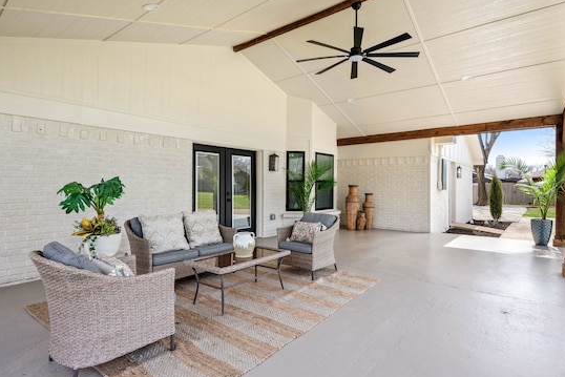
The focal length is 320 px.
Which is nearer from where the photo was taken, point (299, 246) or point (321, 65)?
point (299, 246)

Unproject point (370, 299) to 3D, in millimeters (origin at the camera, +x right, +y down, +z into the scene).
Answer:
(997, 1259, 3560)

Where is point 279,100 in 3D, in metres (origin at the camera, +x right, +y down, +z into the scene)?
(-0.05, -2.18, 7.86)

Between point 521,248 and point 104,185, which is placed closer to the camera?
point 104,185

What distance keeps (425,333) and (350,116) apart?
21.0ft

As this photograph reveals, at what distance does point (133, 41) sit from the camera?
17.0 feet

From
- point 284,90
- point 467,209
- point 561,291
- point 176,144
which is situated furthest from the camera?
point 467,209

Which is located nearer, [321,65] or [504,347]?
[504,347]

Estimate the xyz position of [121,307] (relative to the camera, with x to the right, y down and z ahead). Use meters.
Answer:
(-1.09, 0.80, 2.23)

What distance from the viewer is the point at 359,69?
20.7 ft

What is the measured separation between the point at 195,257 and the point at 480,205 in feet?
56.5

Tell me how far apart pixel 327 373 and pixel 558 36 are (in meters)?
5.63

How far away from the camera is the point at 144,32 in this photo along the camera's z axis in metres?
4.75

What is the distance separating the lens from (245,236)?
12.9 feet

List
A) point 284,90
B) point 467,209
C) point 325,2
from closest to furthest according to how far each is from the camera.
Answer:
point 325,2 → point 284,90 → point 467,209

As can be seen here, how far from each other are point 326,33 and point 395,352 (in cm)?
496

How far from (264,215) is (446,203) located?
20.0 feet

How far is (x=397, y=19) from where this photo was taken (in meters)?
4.78

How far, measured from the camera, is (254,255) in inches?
155

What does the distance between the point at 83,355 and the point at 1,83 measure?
12.1 ft

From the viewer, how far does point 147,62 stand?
543 cm

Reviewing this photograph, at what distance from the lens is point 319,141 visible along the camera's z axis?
27.1 feet

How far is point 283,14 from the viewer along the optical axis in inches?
190
